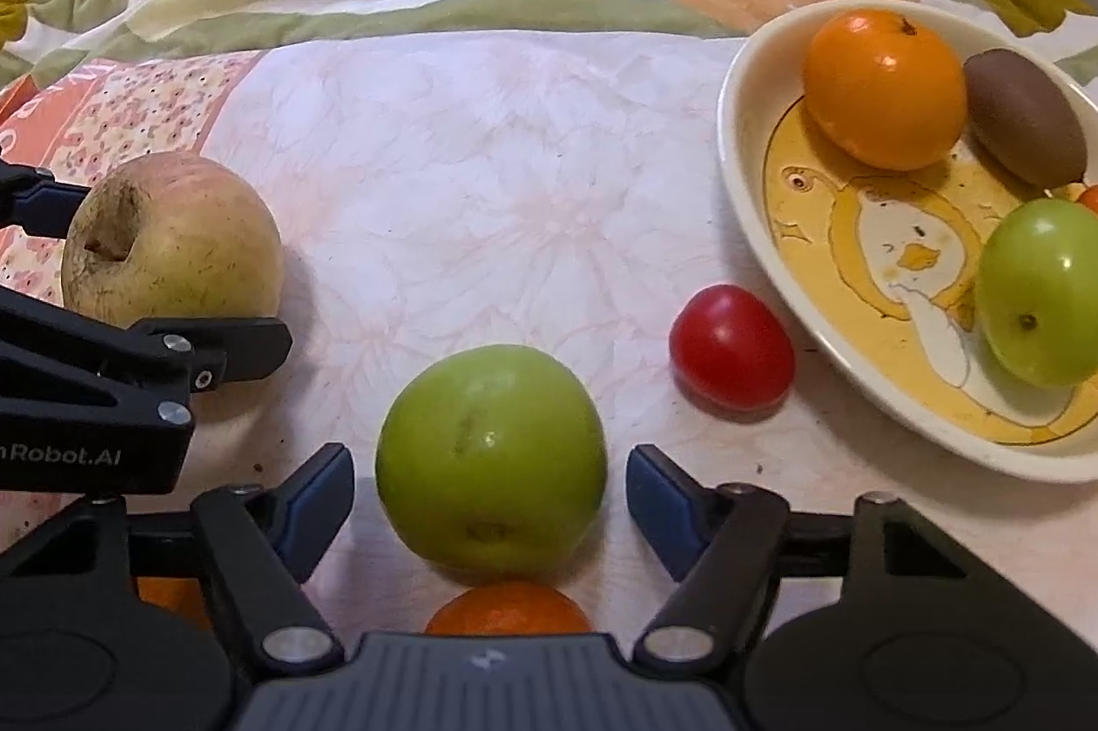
<question>If you widened the canvas to add room next to the red tomato located at x=729, y=351 on the side away from the kiwi, which edge would you extend, left or right?
1) right 2) left</question>
<answer>2</answer>
<question>If the camera were pointing due south, would the kiwi be west or east of the green apple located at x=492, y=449?
1) east 2) west</question>
<answer>2</answer>
<question>If the robot exchanged the positions of the green apple and the red tomato located at x=729, y=351, would the red tomato located at x=729, y=351 appear on the right or left of the green apple?
1) right 2) left</question>
<answer>2</answer>
<question>Counting pixel rows from the top of the image, which of the kiwi or the green apple has the lower row index?
1) the kiwi 2) the green apple</question>
<answer>1</answer>
<question>If fog creeps into the image from the top edge, which of the red tomato located at x=729, y=351 or the kiwi is swallowed first?
1) the kiwi 2) the red tomato</question>
<answer>1</answer>
